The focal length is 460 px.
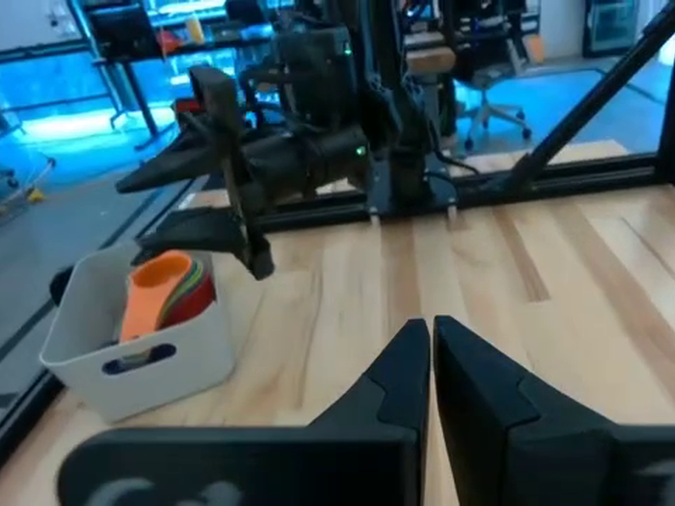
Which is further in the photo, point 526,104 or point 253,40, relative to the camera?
point 253,40

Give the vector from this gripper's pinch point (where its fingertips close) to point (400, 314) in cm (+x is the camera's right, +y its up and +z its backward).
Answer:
(4.3, -4.3, -35.8)

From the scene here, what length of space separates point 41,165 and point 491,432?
186.14 inches

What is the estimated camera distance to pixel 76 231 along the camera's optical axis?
2.976 meters

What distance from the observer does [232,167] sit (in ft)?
1.239

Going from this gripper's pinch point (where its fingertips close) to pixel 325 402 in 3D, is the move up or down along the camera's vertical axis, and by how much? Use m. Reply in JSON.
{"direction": "down", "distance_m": 0.107}

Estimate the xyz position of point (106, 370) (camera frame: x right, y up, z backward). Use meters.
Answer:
(-0.189, -0.097, -0.393)

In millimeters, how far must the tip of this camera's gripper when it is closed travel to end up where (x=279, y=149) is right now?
318

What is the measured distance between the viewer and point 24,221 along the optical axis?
129.24 inches

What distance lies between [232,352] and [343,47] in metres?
0.294

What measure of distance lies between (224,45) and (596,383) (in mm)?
3915

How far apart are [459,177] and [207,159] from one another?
1.370 ft

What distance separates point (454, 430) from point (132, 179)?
1.111ft

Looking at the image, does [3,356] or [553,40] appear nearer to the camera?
[3,356]

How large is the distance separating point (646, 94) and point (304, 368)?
3.730 metres

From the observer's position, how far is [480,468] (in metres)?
0.067

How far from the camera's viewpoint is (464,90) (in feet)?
10.342

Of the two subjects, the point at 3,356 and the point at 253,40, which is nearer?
the point at 3,356

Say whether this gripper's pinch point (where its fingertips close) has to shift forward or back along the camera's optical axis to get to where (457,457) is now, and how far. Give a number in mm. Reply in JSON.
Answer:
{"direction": "back", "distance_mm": 28}

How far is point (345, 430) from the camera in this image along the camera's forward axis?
0.036 metres

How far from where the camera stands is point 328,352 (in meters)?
0.441

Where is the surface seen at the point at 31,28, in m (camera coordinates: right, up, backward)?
(-2.571, 1.899, -4.142)

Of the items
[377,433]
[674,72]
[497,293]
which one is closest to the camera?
[377,433]

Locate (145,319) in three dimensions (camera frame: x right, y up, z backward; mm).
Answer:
(-171, -60, -428)

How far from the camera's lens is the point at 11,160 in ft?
13.734

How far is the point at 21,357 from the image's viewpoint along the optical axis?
195.1 centimetres

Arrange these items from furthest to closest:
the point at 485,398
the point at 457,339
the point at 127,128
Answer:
the point at 127,128 → the point at 457,339 → the point at 485,398
